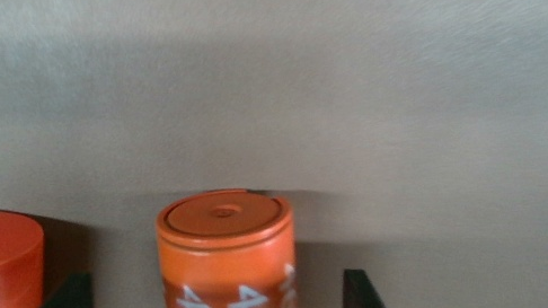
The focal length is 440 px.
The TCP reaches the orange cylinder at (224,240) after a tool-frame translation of 0 cm right, 3 cm up and 3 cm back.
